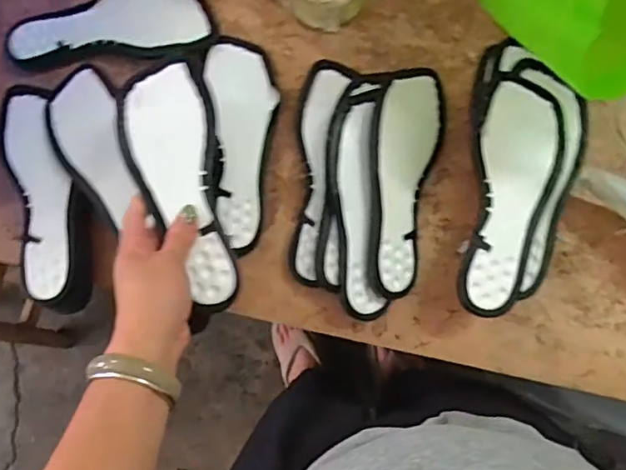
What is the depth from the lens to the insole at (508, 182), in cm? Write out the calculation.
Opposite edges: (522, 80), (498, 316)
Physical size across the view ≈ 22.6 cm
Size in the image = √((522 − 498)² + (316 − 80)²) = 237 px
Focal length ≈ 570 px
Depth = focal length × physical size ÷ size in the image = 570 × 22.6 ÷ 237 = 54.4 cm
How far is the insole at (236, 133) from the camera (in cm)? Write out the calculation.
Opposite edges: (227, 38), (247, 252)
Physical size across the view ≈ 22.8 cm
Size in the image = √((247 − 227)² + (252 − 38)²) = 215 px
Depth = focal length × physical size ÷ size in the image = 570 × 22.8 ÷ 215 = 60.4 cm
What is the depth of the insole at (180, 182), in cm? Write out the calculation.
Opposite edges: (157, 68), (213, 311)
Physical size across the view ≈ 21.4 cm
Size in the image = √((213 − 157)² + (311 − 68)²) = 249 px
Depth = focal length × physical size ÷ size in the image = 570 × 21.4 ÷ 249 = 49.0 cm
